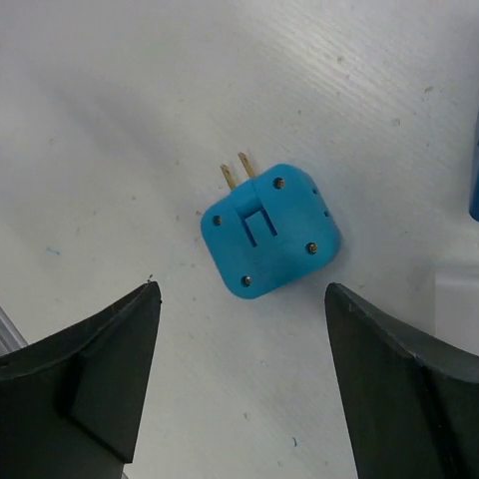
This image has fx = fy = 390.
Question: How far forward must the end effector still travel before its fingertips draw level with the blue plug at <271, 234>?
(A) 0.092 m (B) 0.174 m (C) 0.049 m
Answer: (C)

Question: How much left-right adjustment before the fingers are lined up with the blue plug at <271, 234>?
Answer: 0.015 m to the right

